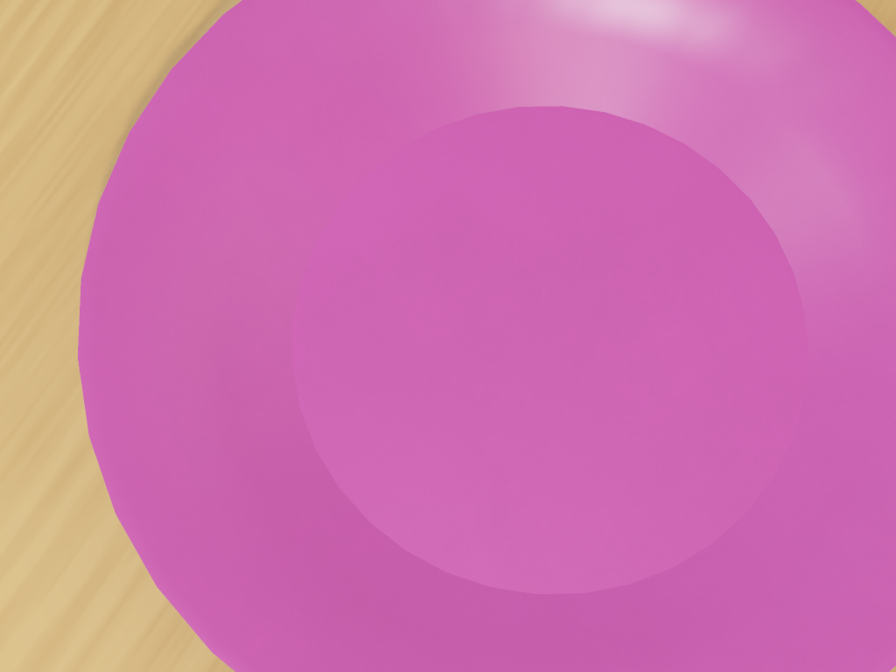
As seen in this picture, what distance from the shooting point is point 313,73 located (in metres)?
0.391

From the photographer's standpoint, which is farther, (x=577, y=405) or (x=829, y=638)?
(x=577, y=405)

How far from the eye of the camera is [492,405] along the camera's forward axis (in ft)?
1.241

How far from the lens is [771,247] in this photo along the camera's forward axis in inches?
15.34

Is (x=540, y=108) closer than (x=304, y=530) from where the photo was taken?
No

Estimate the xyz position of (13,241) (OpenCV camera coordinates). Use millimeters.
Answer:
(-88, -19, 393)

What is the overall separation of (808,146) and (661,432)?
6.6 cm

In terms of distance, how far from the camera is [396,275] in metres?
0.387

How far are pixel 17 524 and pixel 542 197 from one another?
0.122 meters

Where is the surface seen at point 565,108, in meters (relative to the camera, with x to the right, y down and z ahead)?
(0.024, -0.047, 0.399)

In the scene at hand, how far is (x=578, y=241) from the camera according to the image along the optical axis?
0.390 meters

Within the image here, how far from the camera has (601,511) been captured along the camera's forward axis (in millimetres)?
371

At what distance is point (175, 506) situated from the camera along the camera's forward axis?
0.357 m

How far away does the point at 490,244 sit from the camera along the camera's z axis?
0.389 m

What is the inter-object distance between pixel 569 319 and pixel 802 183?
0.180ft

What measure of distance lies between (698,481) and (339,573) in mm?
71

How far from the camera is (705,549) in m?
0.369

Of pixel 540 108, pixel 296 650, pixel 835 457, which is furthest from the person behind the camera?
pixel 540 108

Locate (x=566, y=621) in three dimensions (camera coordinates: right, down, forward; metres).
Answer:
(0.022, 0.053, 0.362)

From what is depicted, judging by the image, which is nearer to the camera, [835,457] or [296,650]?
[296,650]

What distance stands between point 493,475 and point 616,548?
27 mm

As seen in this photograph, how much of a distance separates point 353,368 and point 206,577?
0.054 meters

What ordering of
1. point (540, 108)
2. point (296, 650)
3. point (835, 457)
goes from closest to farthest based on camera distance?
1. point (296, 650)
2. point (835, 457)
3. point (540, 108)
